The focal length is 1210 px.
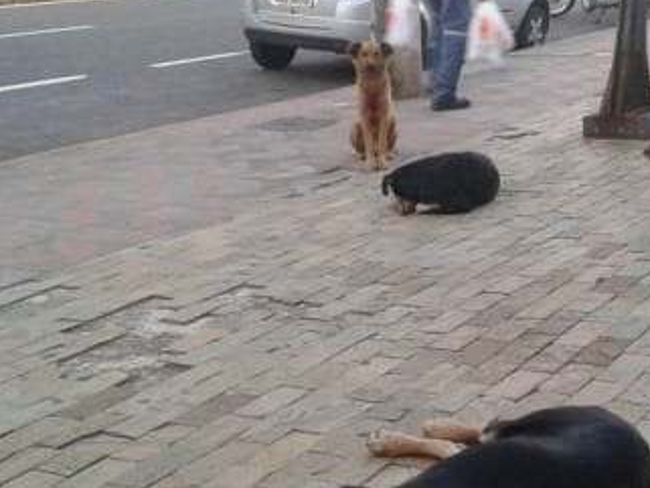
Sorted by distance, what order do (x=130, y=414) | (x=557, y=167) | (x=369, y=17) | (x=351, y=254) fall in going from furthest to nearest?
1. (x=369, y=17)
2. (x=557, y=167)
3. (x=351, y=254)
4. (x=130, y=414)

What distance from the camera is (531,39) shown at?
47.6 ft

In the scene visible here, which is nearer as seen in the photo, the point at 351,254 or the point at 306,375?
the point at 306,375

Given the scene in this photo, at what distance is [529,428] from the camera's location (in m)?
3.09

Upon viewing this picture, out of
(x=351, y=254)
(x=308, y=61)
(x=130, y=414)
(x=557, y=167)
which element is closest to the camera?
(x=130, y=414)

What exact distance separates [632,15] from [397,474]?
5.44 meters

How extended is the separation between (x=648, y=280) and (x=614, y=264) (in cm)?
28

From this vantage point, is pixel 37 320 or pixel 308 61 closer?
pixel 37 320

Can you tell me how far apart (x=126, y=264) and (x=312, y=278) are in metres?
0.97

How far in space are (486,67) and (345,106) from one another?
271cm

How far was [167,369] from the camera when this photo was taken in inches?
176

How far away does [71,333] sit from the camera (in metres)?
4.94

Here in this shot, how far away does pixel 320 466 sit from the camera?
3554 millimetres

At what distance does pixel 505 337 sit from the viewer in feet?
14.8

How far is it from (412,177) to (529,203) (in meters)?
0.70

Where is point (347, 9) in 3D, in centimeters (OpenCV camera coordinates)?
(22, -225, 1163)

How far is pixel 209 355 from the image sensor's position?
4578 millimetres

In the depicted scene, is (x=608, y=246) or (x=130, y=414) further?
(x=608, y=246)

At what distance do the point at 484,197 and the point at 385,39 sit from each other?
13.2 ft

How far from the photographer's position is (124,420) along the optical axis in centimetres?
404

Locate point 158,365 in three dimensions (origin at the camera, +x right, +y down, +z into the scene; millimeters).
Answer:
(-607, 448, 4517)

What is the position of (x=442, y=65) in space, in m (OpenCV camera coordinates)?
(0.94, -1.43, 9.64)

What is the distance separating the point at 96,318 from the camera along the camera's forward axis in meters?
5.10
